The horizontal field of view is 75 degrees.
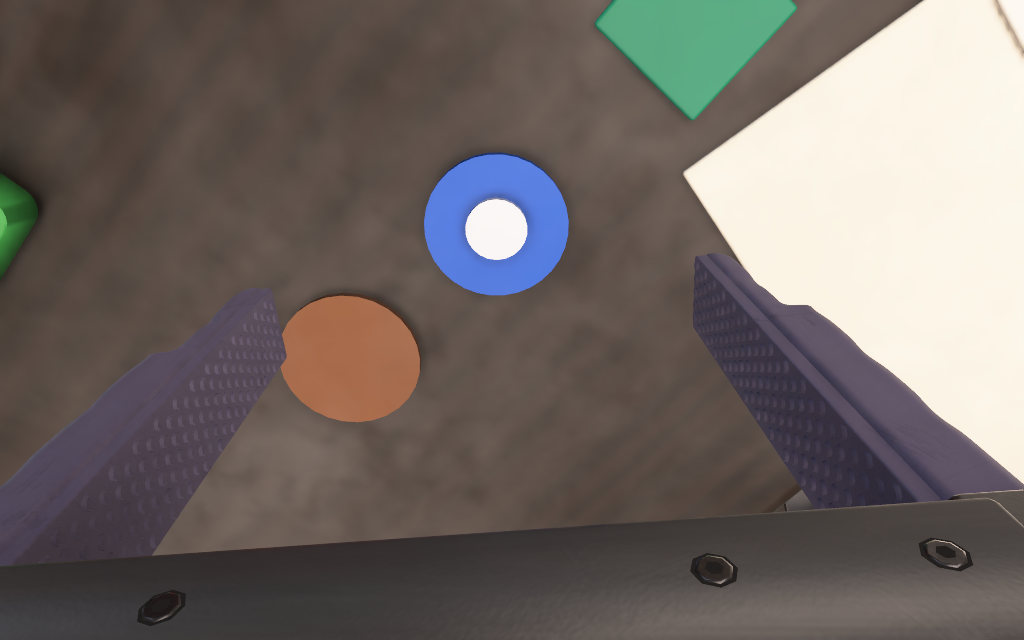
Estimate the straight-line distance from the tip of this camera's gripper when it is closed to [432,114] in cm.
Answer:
12.2

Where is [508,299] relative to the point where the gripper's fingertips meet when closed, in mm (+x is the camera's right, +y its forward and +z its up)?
(6, 117, 6)

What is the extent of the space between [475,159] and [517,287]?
0.205 ft

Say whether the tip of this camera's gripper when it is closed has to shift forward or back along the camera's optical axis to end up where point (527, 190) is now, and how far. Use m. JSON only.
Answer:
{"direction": "forward", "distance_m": 0.090}

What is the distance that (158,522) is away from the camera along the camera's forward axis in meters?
0.134

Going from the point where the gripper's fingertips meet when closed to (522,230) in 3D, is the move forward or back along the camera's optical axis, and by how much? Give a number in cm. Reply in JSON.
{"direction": "forward", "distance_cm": 9.3}

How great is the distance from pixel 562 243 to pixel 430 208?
0.062 m

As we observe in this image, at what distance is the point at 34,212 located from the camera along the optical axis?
29.8cm

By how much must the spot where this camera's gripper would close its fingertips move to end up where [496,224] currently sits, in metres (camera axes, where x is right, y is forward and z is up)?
(0.001, 0.092, 0.039)

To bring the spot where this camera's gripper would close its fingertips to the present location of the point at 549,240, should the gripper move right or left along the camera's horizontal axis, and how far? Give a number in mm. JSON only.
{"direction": "right", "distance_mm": 25}

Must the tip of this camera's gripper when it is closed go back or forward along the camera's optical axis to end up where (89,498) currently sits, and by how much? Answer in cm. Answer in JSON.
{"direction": "back", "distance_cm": 9.5}

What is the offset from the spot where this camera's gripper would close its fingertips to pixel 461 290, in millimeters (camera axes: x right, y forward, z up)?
(-16, 115, 10)

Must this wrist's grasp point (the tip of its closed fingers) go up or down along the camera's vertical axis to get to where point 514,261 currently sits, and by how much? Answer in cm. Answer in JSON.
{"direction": "up", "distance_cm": 2.3}

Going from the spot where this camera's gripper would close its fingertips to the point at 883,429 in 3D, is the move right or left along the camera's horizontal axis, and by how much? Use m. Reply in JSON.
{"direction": "right", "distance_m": 0.069}

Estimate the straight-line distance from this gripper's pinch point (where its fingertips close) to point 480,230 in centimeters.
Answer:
10.0

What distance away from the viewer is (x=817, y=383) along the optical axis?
0.126m

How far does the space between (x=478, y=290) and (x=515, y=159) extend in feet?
0.209

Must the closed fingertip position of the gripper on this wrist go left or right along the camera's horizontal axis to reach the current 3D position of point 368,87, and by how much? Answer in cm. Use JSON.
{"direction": "left", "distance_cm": 5.3}

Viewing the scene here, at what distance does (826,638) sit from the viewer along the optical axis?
0.061 m

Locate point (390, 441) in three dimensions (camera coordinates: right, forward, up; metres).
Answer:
(-0.065, 0.355, -0.065)
